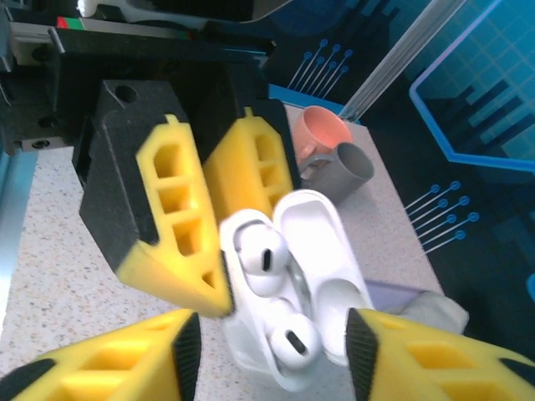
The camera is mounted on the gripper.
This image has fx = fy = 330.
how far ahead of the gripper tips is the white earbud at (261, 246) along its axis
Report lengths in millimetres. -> 13
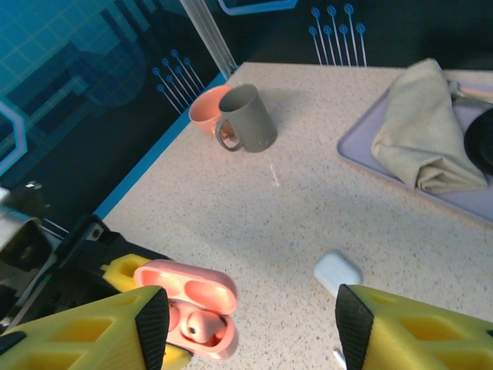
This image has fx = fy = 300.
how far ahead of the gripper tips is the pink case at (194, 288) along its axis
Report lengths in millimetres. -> 50
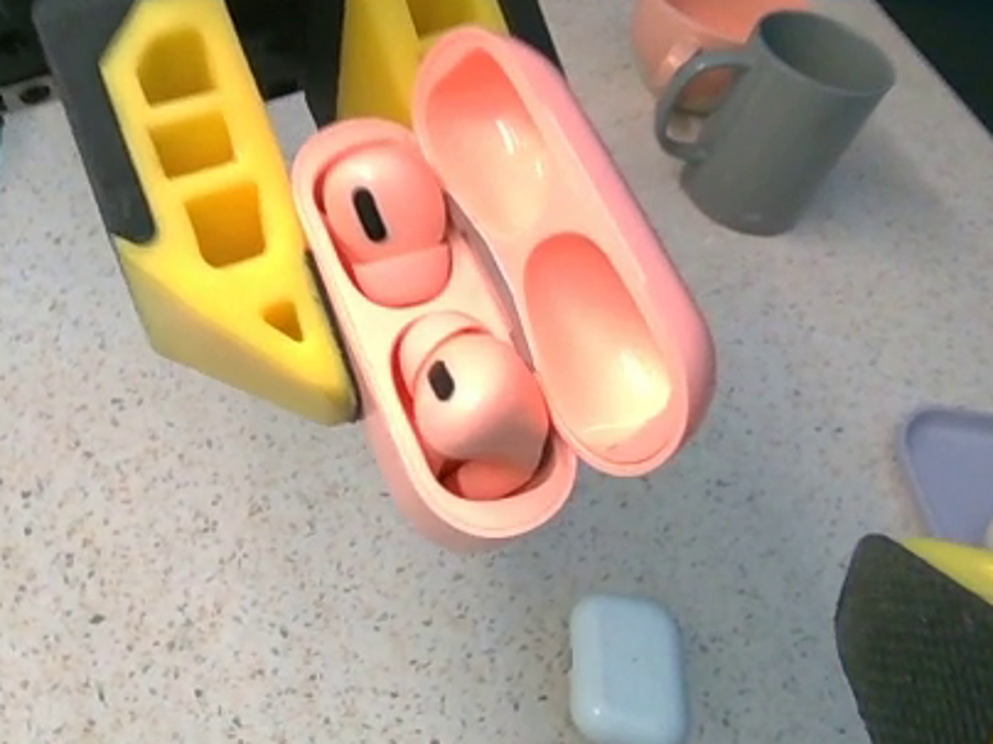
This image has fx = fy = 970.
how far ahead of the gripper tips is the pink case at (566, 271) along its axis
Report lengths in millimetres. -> 34
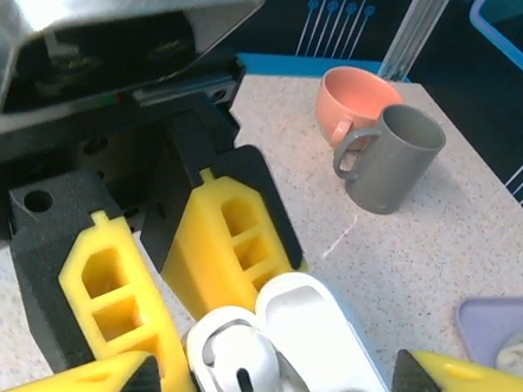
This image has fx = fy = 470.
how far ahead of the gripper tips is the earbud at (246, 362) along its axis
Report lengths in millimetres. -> 13
